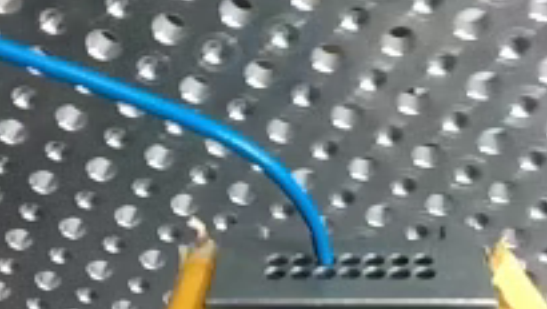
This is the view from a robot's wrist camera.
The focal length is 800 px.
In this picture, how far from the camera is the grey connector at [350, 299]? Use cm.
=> Approx. 11.9 cm.
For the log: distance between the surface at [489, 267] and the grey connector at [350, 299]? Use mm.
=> Approx. 24 mm.
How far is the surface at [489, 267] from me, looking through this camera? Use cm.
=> Approx. 12.5 cm.
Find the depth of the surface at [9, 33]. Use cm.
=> Approx. 23.2 cm.
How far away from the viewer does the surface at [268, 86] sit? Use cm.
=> Approx. 23.3 cm.
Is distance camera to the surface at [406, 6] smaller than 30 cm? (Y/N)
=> Y.
